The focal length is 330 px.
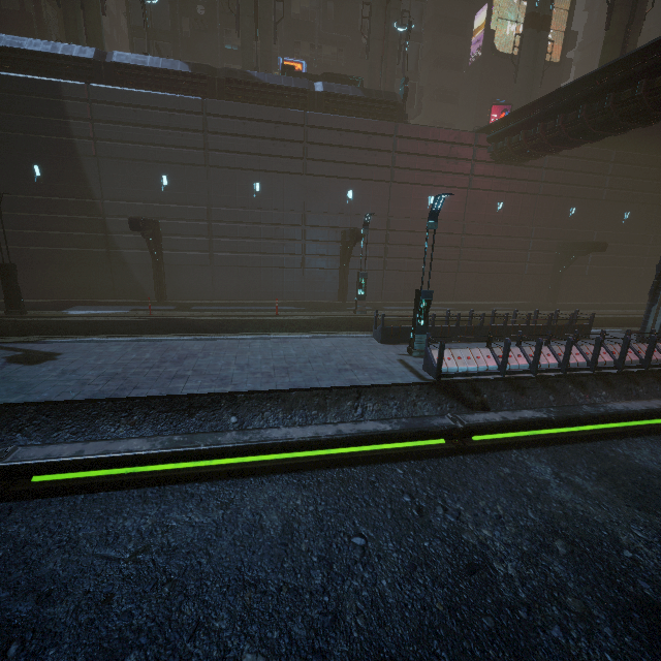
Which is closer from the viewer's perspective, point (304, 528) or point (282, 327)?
point (304, 528)

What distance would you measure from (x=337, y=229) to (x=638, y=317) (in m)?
21.4

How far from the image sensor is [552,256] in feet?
88.0

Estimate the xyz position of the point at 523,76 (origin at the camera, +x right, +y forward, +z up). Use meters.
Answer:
(15.73, 26.98, 20.70)

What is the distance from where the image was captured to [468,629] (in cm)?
454

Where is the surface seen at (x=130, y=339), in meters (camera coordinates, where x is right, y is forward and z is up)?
(-7.93, 13.12, -0.35)

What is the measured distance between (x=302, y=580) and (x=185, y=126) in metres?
22.8

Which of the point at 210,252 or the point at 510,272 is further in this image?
the point at 510,272

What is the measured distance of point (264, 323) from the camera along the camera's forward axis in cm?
1650

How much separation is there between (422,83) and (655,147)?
2160 centimetres

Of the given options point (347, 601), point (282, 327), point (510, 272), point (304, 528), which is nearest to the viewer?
point (347, 601)

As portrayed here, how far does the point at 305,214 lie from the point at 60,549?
2036cm

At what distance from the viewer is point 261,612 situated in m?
4.64

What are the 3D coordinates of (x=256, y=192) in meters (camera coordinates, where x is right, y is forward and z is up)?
(-4.74, 21.20, 8.85)

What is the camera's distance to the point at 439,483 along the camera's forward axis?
734 cm

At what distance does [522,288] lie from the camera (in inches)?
1073

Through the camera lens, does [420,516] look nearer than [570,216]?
Yes

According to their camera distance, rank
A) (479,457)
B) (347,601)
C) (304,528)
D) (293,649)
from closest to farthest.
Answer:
(293,649) → (347,601) → (304,528) → (479,457)

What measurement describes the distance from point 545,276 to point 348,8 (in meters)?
28.9

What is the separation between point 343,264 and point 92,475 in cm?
1881

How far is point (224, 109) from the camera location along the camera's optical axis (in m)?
19.6

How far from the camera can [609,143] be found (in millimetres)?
24297

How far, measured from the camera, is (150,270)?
2116 cm
